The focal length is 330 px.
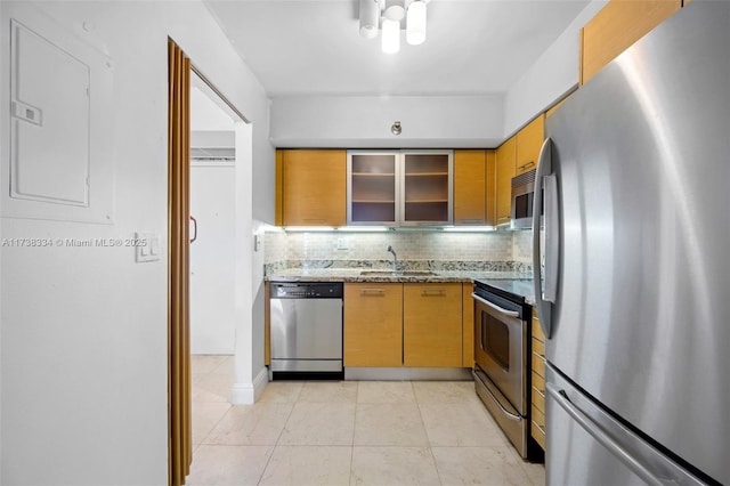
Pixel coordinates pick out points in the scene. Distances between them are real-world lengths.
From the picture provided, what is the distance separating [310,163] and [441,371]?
2.29 metres

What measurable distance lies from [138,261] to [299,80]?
204 centimetres

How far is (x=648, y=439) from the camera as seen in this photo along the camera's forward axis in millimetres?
750

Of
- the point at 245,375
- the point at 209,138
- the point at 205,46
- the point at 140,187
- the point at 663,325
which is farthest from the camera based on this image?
the point at 209,138

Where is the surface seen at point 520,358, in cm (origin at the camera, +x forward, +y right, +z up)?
(189, 89, -67)

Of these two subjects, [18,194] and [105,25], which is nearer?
[18,194]

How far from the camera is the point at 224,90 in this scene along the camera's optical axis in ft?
6.75

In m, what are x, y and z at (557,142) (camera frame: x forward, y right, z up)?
(1.09, 0.64, 0.33)

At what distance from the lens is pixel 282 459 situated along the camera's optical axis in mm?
1854

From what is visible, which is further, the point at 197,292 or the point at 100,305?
the point at 197,292

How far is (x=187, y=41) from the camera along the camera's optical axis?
64.4 inches

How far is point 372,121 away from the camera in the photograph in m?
2.98

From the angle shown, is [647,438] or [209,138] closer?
[647,438]

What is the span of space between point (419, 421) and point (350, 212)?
1.86m

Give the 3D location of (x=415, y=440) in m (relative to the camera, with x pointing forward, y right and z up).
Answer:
(2.02, 0.31, -1.22)

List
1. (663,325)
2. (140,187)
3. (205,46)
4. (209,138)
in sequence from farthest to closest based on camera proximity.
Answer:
(209,138), (205,46), (140,187), (663,325)

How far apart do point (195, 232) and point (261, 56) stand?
78.3 inches

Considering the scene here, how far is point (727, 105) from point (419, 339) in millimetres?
2557

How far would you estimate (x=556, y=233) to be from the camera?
1077mm

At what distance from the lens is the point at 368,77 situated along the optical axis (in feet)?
8.57

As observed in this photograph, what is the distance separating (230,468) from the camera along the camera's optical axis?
1.79 meters

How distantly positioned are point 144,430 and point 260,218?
175 centimetres

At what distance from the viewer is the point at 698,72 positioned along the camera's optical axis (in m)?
0.63
